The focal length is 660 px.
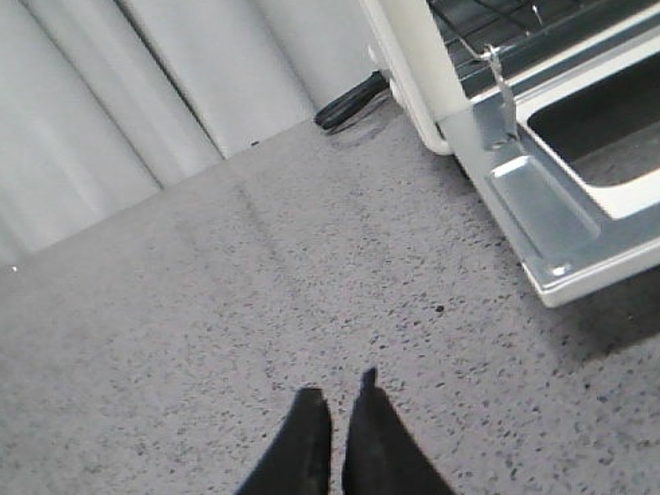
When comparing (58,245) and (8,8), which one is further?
(58,245)

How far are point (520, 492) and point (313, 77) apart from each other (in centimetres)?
54.3

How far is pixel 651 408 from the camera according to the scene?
184mm

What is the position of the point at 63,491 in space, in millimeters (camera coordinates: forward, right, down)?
(292, -115, 106)

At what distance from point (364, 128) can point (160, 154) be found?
239 mm

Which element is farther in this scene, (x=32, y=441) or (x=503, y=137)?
(x=32, y=441)

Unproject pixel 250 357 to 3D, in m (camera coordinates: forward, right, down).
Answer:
(0.312, -0.037, 0.051)

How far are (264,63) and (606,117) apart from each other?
0.377m

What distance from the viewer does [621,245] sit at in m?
0.190

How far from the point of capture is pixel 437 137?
12.83 inches

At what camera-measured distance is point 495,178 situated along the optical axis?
10.25 inches

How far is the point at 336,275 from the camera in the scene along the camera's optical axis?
0.340 meters

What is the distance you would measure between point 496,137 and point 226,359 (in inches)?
6.41

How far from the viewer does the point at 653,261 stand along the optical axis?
0.613 ft

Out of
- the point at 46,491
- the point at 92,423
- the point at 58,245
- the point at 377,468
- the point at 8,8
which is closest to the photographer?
the point at 377,468

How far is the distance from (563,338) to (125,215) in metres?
0.522

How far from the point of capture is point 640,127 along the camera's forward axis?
12.37 inches

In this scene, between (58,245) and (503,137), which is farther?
(58,245)

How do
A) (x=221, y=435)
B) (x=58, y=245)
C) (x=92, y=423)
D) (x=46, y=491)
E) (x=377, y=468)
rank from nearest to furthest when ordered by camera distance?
(x=377, y=468) < (x=221, y=435) < (x=46, y=491) < (x=92, y=423) < (x=58, y=245)

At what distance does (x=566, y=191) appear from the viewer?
0.228 metres

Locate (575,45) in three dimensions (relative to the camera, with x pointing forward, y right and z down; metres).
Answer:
(0.326, 0.121, -0.099)

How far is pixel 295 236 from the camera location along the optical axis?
413 millimetres

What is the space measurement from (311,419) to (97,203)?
0.638 meters
